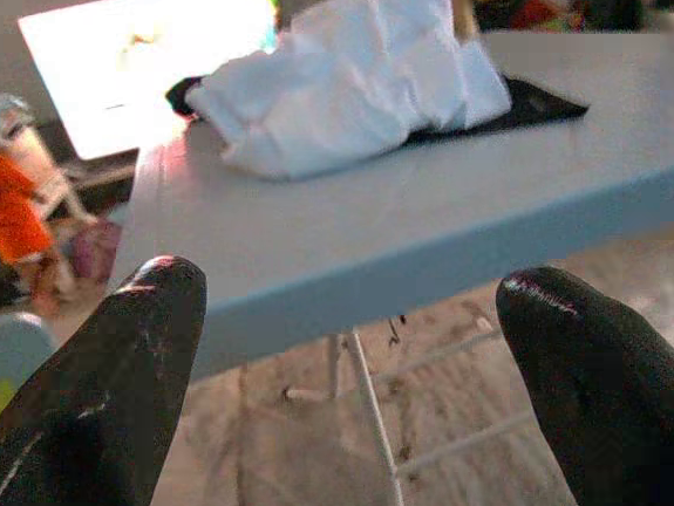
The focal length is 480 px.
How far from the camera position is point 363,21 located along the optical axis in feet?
1.239

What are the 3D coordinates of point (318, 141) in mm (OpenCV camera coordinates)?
(-13, -75, 320)

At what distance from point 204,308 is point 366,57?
1.018 feet

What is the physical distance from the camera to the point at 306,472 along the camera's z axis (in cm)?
98.3

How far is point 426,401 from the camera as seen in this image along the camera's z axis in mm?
1081

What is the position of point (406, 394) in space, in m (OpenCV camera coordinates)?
(0.161, 0.329, 1.109)

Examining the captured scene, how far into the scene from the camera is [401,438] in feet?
3.309

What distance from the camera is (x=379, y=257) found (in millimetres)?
224

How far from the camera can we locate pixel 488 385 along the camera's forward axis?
3.547 feet

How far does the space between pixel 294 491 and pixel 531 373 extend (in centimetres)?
98.0

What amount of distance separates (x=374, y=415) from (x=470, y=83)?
0.577m

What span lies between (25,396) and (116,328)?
0.014 m

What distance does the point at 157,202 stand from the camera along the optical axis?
1.129 ft

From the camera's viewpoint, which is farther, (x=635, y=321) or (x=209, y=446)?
(x=209, y=446)

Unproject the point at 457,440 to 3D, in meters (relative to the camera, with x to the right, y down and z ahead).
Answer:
(0.246, 0.384, 0.971)

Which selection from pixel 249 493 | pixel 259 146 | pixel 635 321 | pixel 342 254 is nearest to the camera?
pixel 635 321

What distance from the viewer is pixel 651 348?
0.219 ft

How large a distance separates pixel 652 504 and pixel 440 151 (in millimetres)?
271

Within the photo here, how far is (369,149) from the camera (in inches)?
12.61

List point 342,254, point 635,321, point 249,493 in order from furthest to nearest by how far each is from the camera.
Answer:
point 249,493 > point 342,254 > point 635,321

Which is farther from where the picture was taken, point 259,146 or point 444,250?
point 259,146

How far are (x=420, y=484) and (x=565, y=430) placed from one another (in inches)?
36.98

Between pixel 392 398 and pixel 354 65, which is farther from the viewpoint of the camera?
pixel 392 398
